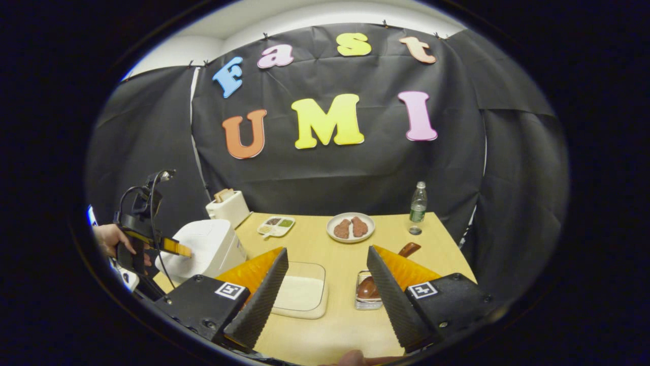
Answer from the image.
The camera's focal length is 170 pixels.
> Tell me how far into the scene the wooden spoon at (367, 290) sits, measured from the camera. (in centimetres)
About 29.2 cm.
> Estimate how far from the lens pixel (230, 141) is. (in centimetres)
Pixel (230, 141) sits about 84.7 cm away.
> Let me know the depth of pixel (287, 188). (in centimetres)
Around 91.1 cm.
> Could you check which is nearer to the camera, pixel (202, 267) or pixel (273, 168)?
Pixel (202, 267) is in front.
> Which one is closer up, pixel (210, 188) or pixel (358, 80)?
Closer: pixel (358, 80)
> Depth of pixel (269, 200) from the viewer? (in centimetres)
Around 95.4 cm.
> What is the true 3D distance from the wooden spoon at (367, 290) to pixel (230, 141)? (in centimetres)
That's roughly 106.0 cm.
